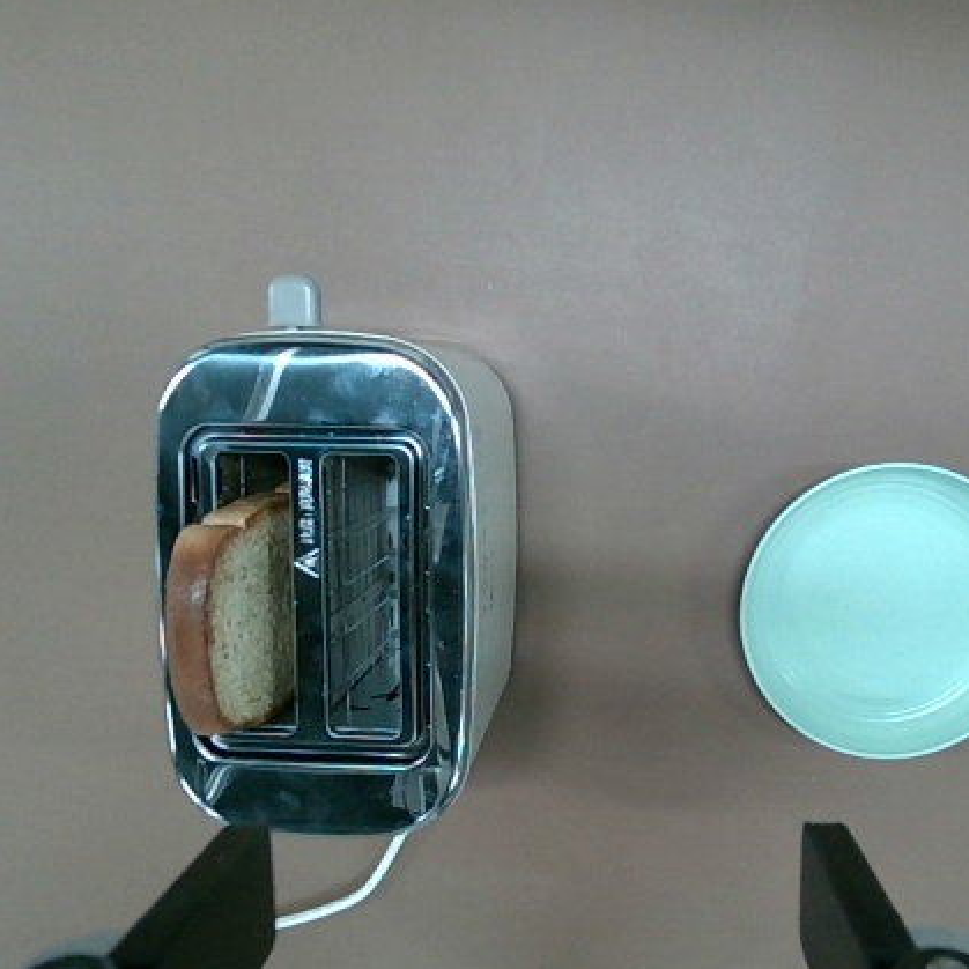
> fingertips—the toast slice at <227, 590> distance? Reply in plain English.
I estimate 28.3 centimetres.
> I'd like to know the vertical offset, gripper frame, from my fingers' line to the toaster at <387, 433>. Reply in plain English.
The toaster is 7.2 centimetres up.
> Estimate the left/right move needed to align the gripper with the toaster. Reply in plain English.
Looks like 8.7 centimetres to the left.
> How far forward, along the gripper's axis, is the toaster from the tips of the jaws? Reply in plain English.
Close to 25.8 centimetres.
